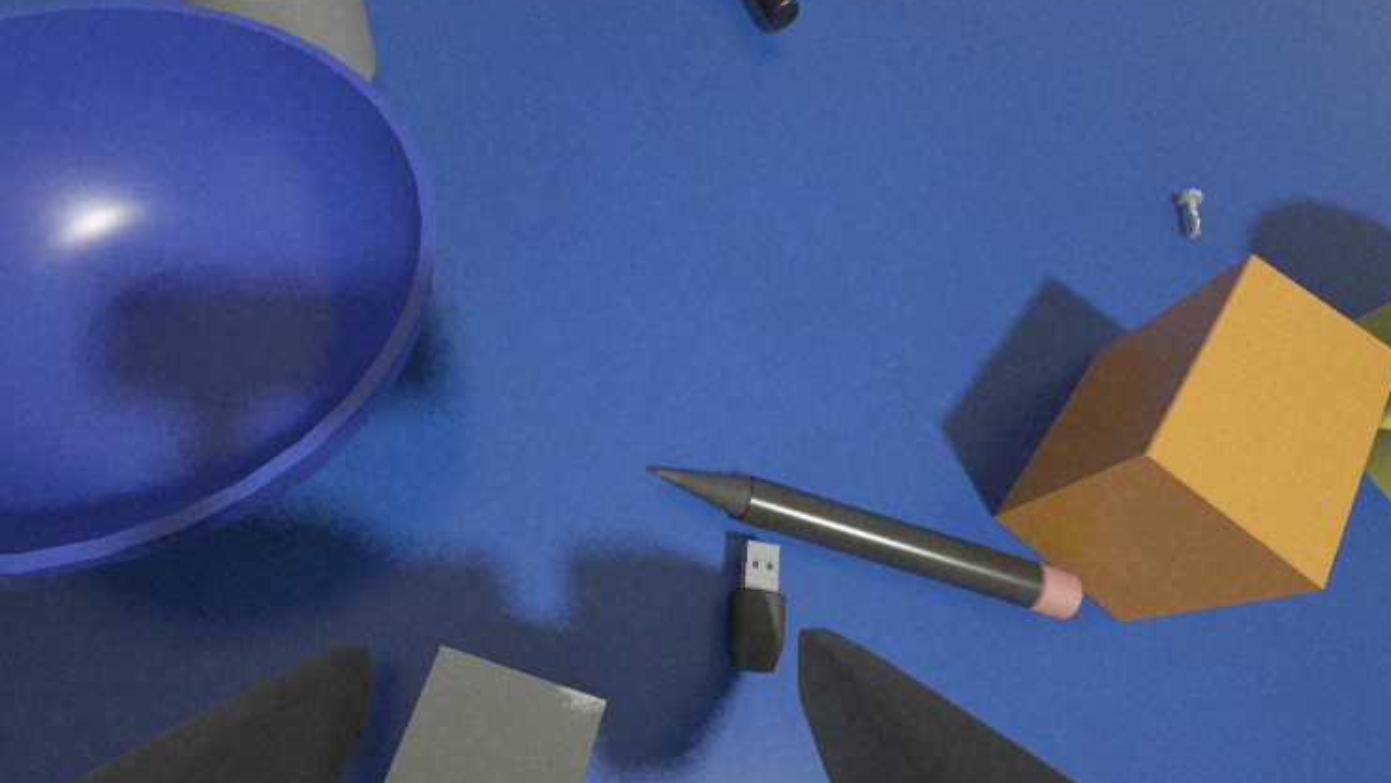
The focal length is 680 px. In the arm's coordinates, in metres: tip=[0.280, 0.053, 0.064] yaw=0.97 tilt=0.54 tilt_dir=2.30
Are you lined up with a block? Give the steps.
Block: pixel (1209, 451)
Spot straight below the gripper: (579, 675)
Gap right in the image ~ 0.130 m
Gap up in the image ~ 0.038 m
Image right, in the arm's axes = (cos(yaw), sin(yaw)) = (cos(0.97), sin(0.97)) = (0.565, 0.825)
Image up, in the arm's axes = (-sin(yaw), cos(yaw)) = (-0.825, 0.565)
Move = gap right * image right + gap up * image up = 0.130 * (0.565, 0.825) + 0.038 * (-0.825, 0.565) = (0.042, 0.129) m
Target = tip + move = (0.280, 0.053) + (0.042, 0.129) = (0.322, 0.182) m
Distance to move = sqrt(0.042**2 + 0.129**2) = 0.136 m
Lined up (within 0.02 m)? 0.136 >= 0.02, so no
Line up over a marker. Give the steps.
Marker: pixel (888, 541)
Spot straight below the gripper: (579, 675)
Gap right in the image ~ 0.076 m
Gap up in the image ~ 0.028 m
Image right, in the arm's axes = (cos(yaw), sin(yaw)) = (cos(0.97), sin(0.97)) = (0.565, 0.825)
Image up, in the arm's axes = (-sin(yaw), cos(yaw)) = (-0.825, 0.565)
Move = gap right * image right + gap up * image up = 0.076 * (0.565, 0.825) + 0.028 * (-0.825, 0.565) = (0.020, 0.079) m
Target = tip + move = (0.280, 0.053) + (0.020, 0.079) = (0.300, 0.132) m
Distance to move = sqrt(0.020**2 + 0.079**2) = 0.081 m
Lined up already (within 0.02 m)? 0.081 >= 0.02, so no
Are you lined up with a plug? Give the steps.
Plug: pixel (755, 611)
Spot straight below the gripper: (579, 675)
Gap right in the image ~ 0.039 m
Gap up in the image ~ 0.012 m
Image right, in the arm's axes = (cos(yaw), sin(yaw)) = (cos(0.97), sin(0.97)) = (0.565, 0.825)
Image up, in the arm's axes = (-sin(yaw), cos(yaw)) = (-0.825, 0.565)
Move = gap right * image right + gap up * image up = 0.039 * (0.565, 0.825) + 0.012 * (-0.825, 0.565) = (0.012, 0.039) m
Target = tip + move = (0.280, 0.053) + (0.012, 0.039) = (0.292, 0.092) m
Distance to move = sqrt(0.012**2 + 0.039**2) = 0.041 m
Lined up (within 0.02 m)? 0.041 >= 0.02, so no
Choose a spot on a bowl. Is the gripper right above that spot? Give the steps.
Bowl: pixel (113, 280)
Spot straight below the gripper: (579, 675)
Gap right in the image ~ -0.121 m
Gap up in the image ~ 0.097 m
Image right, in the arm's axes = (cos(yaw), sin(yaw)) = (cos(0.97), sin(0.97)) = (0.565, 0.825)
Image up, in the arm's axes = (-sin(yaw), cos(yaw)) = (-0.825, 0.565)
Move = gap right * image right + gap up * image up = -0.121 * (0.565, 0.825) + 0.097 * (-0.825, 0.565) = (-0.148, -0.045) m
Target = tip + move = (0.280, 0.053) + (-0.148, -0.045) = (0.132, 0.008) m
Distance to move = sqrt((-0.148)**2 + (-0.045)**2) = 0.155 m
Lined up (within 0.02 m)? 0.155 >= 0.02, so no
